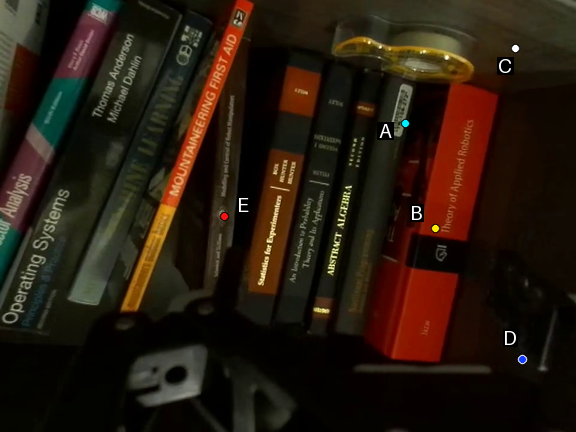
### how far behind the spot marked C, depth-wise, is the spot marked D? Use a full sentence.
Compared with the spot marked C, the spot marked D is farther from the lens by 0.050 metres.

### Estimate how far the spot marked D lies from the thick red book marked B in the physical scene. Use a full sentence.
The estimated distance from the spot marked D to the thick red book marked B is 0.116 metres.

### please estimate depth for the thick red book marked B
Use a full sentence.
The thick red book marked B sits 0.370 metres from the camera.

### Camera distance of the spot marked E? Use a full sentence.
Along the camera's viewing axis, the spot marked E is 0.364 metres out.

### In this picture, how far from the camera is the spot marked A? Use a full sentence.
The distance from the camera to the spot marked A comes out to 0.381 metres.

